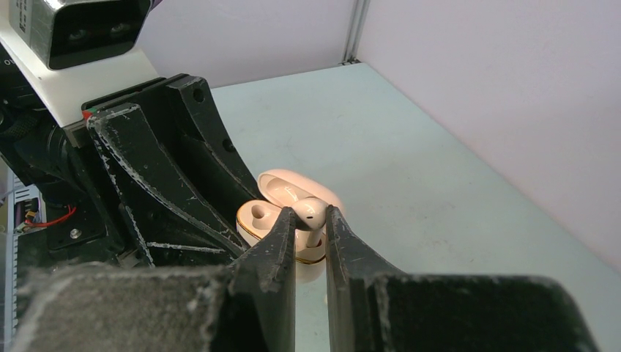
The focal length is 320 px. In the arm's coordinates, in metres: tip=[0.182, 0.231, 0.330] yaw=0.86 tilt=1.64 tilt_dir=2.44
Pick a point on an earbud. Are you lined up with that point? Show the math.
Earbud: at (309, 207)
Going straight down, the gripper lands at: (311, 214)
Offset right in the picture ~ -0.002 m
Offset up in the picture ~ 0.001 m
Picture right, in the arm's axes = (cos(yaw), sin(yaw)) = (cos(0.86), sin(0.86)) = (0.652, 0.758)
Picture up, in the arm's axes = (-sin(yaw), cos(yaw)) = (-0.758, 0.652)
Move = offset right * picture right + offset up * picture up = -0.002 * (0.652, 0.758) + 0.001 * (-0.758, 0.652) = (-0.002, -0.001) m
Target = tip + move = (0.182, 0.231) + (-0.002, -0.001) = (0.180, 0.230) m
Length of the move = sqrt((-0.002)**2 + (-0.001)**2) = 0.002 m
Lined up (within 0.02 m)? 0.002 < 0.02, so yes
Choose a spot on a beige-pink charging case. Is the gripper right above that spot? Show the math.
Beige-pink charging case: at (285, 187)
Going straight down, the gripper lands at: (311, 214)
Offset right in the picture ~ -0.014 m
Offset up in the picture ~ 0.019 m
Picture right, in the arm's axes = (cos(yaw), sin(yaw)) = (cos(0.86), sin(0.86)) = (0.652, 0.758)
Picture up, in the arm's axes = (-sin(yaw), cos(yaw)) = (-0.758, 0.652)
Move = offset right * picture right + offset up * picture up = -0.014 * (0.652, 0.758) + 0.019 * (-0.758, 0.652) = (-0.024, 0.002) m
Target = tip + move = (0.182, 0.231) + (-0.024, 0.002) = (0.158, 0.233) m
Length of the move = sqrt((-0.024)**2 + 0.002**2) = 0.024 m
Lined up (within 0.02 m)? 0.024 >= 0.02, so no
